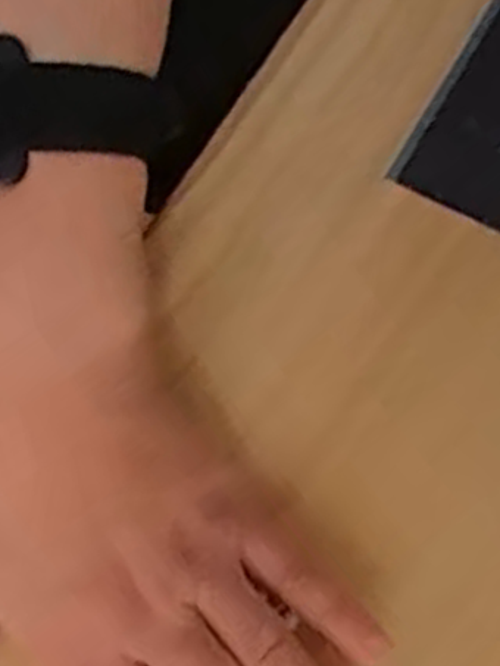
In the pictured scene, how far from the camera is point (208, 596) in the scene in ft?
1.005

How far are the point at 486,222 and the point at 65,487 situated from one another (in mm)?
165

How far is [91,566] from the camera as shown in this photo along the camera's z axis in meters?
0.303

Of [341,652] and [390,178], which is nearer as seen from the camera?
[341,652]

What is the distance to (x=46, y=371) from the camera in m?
0.294

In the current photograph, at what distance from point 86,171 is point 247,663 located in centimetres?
13.7

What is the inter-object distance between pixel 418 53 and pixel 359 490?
0.149m

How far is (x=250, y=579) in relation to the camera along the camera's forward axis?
31.3 centimetres

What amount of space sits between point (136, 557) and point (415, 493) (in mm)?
95

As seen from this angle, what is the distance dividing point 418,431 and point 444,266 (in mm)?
56

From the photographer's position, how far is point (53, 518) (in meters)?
0.302

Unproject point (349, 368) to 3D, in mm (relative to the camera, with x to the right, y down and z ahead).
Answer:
(32, 12, 365)

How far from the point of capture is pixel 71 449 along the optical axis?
299 mm

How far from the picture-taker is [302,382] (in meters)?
0.367

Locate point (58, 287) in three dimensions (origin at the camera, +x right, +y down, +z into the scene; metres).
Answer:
(-0.050, -0.012, 0.295)

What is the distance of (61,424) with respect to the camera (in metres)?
0.298

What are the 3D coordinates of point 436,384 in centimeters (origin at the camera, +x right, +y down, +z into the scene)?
(6.0, 1.7, 35.8)

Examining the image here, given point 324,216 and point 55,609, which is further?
point 324,216

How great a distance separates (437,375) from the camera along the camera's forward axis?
0.359m

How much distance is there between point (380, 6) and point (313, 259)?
0.297 feet

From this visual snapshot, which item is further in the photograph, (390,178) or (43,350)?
(390,178)
